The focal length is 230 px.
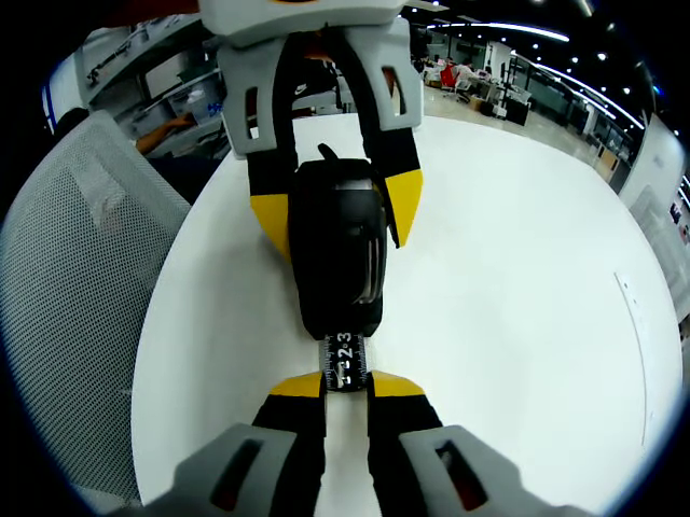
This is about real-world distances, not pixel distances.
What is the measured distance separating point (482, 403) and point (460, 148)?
36.0 centimetres

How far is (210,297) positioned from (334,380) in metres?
0.120

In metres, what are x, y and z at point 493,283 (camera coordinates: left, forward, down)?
(-0.118, 0.158, 0.014)

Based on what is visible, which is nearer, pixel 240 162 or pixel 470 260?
pixel 470 260

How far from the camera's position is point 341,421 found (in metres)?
0.109

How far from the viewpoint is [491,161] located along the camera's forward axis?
0.286 meters

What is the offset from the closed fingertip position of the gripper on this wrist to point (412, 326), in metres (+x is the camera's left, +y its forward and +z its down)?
(-0.038, 0.017, -0.022)

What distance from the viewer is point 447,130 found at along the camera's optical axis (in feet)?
1.163

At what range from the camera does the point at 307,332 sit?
0.143 meters

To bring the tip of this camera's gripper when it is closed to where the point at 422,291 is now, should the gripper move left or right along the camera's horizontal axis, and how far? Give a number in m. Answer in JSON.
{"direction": "right", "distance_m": 0.049}

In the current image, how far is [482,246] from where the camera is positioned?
181 mm

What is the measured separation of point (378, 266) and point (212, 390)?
0.134 metres

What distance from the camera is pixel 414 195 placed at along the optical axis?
0.112 m

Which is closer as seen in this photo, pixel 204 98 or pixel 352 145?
pixel 352 145

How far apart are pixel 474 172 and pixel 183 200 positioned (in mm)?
393

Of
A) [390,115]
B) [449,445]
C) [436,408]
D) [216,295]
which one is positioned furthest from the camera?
[216,295]

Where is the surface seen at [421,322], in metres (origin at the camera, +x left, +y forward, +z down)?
(-0.048, 0.143, 0.037)

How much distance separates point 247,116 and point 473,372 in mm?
195

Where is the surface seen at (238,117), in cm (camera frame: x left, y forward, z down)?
(5.3, 8.3, -7.2)

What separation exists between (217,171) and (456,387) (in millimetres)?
383

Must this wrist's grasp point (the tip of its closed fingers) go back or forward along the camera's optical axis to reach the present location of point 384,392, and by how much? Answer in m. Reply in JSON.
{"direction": "back", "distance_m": 0.042}

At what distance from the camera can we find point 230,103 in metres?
0.078

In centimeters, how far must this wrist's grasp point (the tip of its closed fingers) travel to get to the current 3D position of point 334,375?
2.0

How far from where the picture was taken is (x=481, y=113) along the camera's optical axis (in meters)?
2.832

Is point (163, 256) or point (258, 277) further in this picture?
point (163, 256)

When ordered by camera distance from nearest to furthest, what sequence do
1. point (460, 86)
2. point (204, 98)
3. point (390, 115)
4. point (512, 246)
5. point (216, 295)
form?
point (390, 115) < point (216, 295) < point (512, 246) < point (204, 98) < point (460, 86)

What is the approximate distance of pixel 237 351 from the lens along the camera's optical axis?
13.4 centimetres
